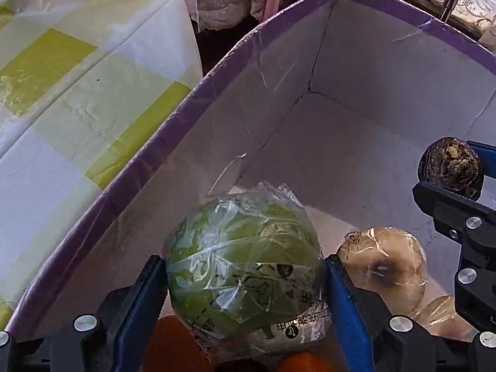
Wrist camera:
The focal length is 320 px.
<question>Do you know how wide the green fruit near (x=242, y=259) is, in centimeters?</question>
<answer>around 5.3 centimeters</answer>
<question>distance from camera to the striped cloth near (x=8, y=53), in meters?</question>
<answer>around 0.144 meters</answer>
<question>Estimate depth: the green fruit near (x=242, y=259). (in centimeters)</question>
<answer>around 9.2 centimeters</answer>
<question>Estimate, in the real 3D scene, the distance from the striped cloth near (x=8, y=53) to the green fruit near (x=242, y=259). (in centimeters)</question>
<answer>around 18.8 centimeters</answer>
